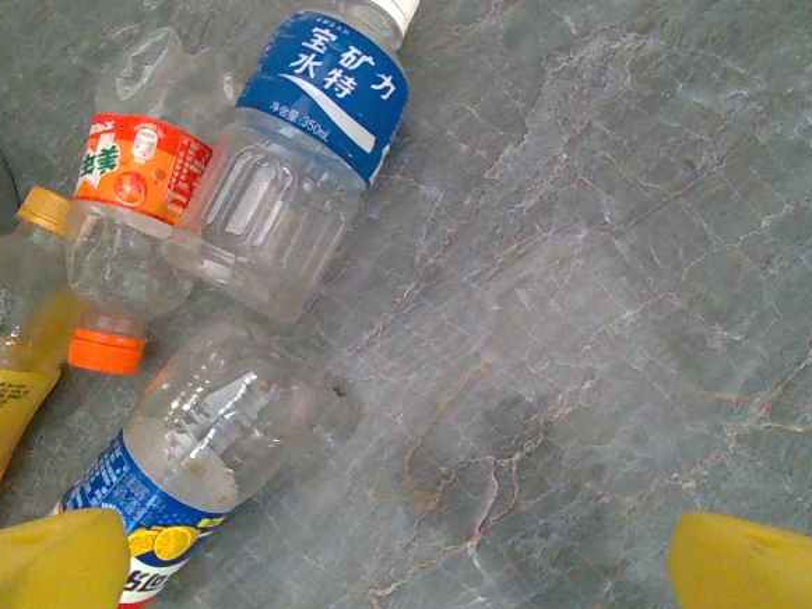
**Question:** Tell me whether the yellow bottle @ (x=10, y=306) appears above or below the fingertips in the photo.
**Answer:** above

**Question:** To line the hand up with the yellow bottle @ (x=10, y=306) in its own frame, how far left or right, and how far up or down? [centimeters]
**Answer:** left 17.6, down 2.5

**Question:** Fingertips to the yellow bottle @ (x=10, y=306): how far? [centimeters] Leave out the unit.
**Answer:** 23.7

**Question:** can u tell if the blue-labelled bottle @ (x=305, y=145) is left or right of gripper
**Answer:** left

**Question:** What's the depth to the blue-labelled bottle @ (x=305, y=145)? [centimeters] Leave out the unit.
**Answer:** 21.8

